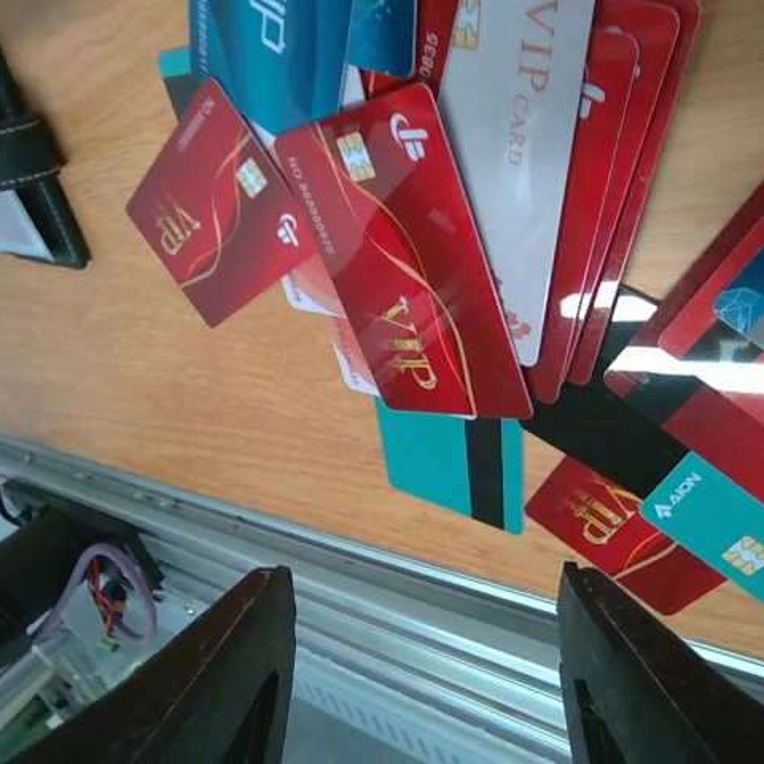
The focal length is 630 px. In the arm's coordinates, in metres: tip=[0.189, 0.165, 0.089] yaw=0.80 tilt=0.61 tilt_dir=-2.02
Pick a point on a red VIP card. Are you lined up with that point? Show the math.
Red VIP card: at (371, 171)
Where the gripper would land if it went straight down: (608, 357)
Error right in the image ≈ -0.063 m
Error up in the image ≈ 0.033 m
Image right, in the arm's axes = (cos(yaw), sin(yaw)) = (cos(0.80), sin(0.80)) = (0.697, 0.717)
Image up, in the arm's axes = (-sin(yaw), cos(yaw)) = (-0.717, 0.697)
Move = error right × image right + error up × image up = -0.063 × (0.697, 0.717) + 0.033 × (-0.717, 0.697) = (-0.068, -0.022) m
Goal = tip + move = (0.189, 0.165) + (-0.068, -0.022) = (0.121, 0.143) m
Distance to move = √((-0.068)² + (-0.022)²) = 0.071 m
Lined up (within 0.02 m)? 0.071 ≥ 0.02, so no
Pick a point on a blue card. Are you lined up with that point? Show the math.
Blue card: at (272, 51)
Where the gripper would land if it went straight down: (608, 357)
Error right in the image ≈ -0.092 m
Error up in the image ≈ 0.059 m
Image right, in the arm's axes = (cos(yaw), sin(yaw)) = (cos(0.80), sin(0.80)) = (0.697, 0.717)
Image up, in the arm's axes = (-sin(yaw), cos(yaw)) = (-0.717, 0.697)
Move = error right × image right + error up × image up = -0.092 × (0.697, 0.717) + 0.059 × (-0.717, 0.697) = (-0.106, -0.025) m
Goal = tip + move = (0.189, 0.165) + (-0.106, -0.025) = (0.083, 0.140) m
Distance to move = √((-0.106)² + (-0.025)²) = 0.109 m
Lined up (within 0.02 m)? 0.109 ≥ 0.02, so no
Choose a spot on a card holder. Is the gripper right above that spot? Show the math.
Card holder: at (7, 155)
Where the gripper would land if it went straight down: (608, 357)
Error right in the image ≈ -0.212 m
Error up in the image ≈ 0.019 m
Image right, in the arm's axes = (cos(yaw), sin(yaw)) = (cos(0.80), sin(0.80)) = (0.697, 0.717)
Image up, in the arm's axes = (-sin(yaw), cos(yaw)) = (-0.717, 0.697)
Move = error right × image right + error up × image up = -0.212 × (0.697, 0.717) + 0.019 × (-0.717, 0.697) = (-0.161, -0.139) m
Goal = tip + move = (0.189, 0.165) + (-0.161, -0.139) = (0.028, 0.026) m
Distance to move = √((-0.161)² + (-0.139)²) = 0.213 m
Lined up (within 0.02 m)? 0.213 ≥ 0.02, so no
